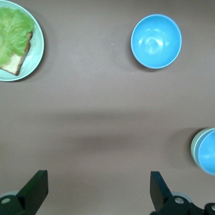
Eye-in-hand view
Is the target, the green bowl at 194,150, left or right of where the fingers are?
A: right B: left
A
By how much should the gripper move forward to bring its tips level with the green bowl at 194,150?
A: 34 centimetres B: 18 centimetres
A
